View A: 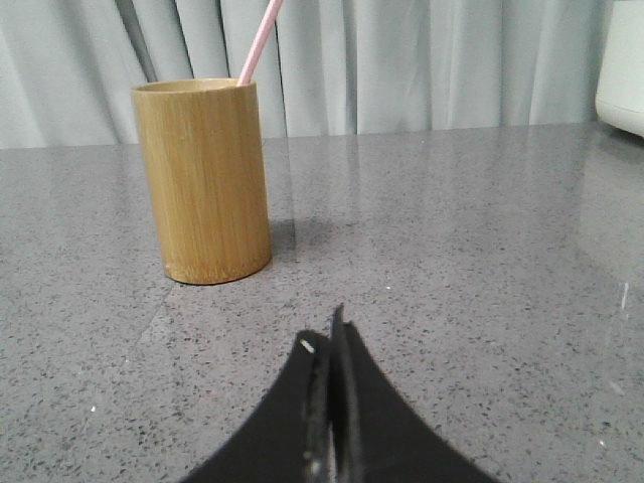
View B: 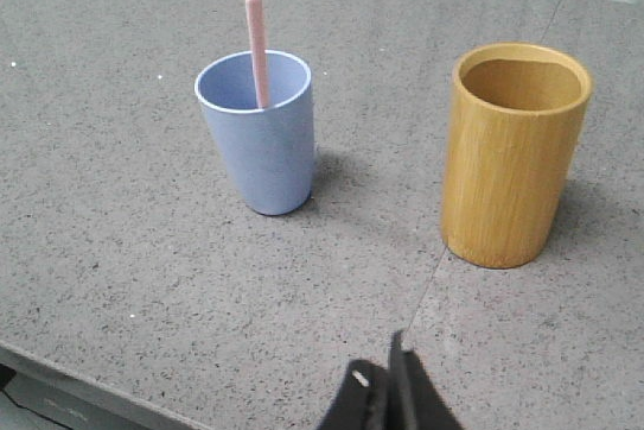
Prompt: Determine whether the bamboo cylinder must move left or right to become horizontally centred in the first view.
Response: Right

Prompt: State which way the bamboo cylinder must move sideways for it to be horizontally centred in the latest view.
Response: Left

